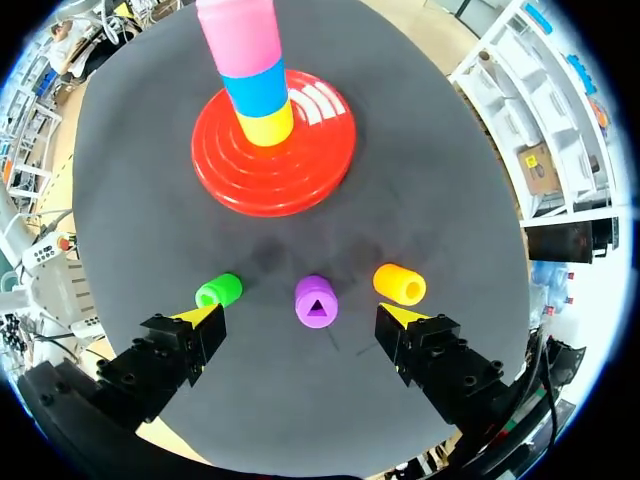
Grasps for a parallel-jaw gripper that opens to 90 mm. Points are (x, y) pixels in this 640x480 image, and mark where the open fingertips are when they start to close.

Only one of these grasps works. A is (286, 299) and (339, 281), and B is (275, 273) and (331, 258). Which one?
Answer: A

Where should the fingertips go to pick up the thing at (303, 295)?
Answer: [[285, 301], [345, 292]]

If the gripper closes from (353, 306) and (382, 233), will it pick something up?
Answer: No

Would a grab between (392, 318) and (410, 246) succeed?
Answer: Yes

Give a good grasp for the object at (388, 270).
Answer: [[384, 307], [406, 257]]

